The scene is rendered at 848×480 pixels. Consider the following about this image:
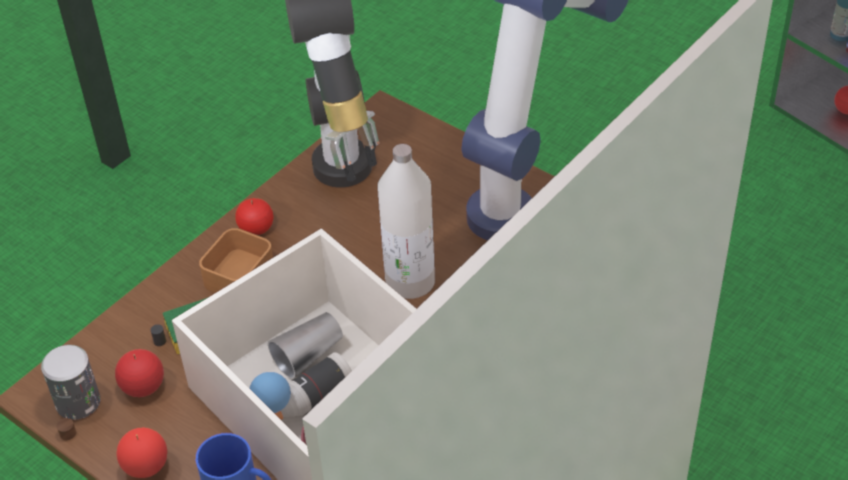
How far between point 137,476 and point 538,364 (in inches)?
26.23

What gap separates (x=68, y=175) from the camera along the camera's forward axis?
3869 millimetres

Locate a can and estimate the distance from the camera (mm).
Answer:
(71,382), 2185 mm

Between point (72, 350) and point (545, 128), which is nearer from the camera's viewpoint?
point (72, 350)

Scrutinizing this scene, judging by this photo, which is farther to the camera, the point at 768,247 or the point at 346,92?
the point at 768,247

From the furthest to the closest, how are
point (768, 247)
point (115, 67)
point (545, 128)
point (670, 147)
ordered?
point (115, 67) > point (545, 128) > point (768, 247) > point (670, 147)

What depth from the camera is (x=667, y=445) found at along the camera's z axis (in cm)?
271.1

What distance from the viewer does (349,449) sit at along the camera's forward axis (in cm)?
158.5

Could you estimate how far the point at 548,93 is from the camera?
13.283 feet

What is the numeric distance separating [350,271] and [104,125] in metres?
1.71

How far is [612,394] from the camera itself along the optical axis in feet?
7.50

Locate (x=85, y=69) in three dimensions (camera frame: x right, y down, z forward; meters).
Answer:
(-0.893, -0.450, 3.622)

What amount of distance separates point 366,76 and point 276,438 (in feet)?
7.29

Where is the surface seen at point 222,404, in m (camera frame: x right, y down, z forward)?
(-0.321, 0.262, 2.190)

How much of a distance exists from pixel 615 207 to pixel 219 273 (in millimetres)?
847

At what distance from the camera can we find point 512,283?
5.745 ft

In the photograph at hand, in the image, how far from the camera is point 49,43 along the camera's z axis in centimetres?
430.2

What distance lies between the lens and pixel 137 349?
2275 millimetres
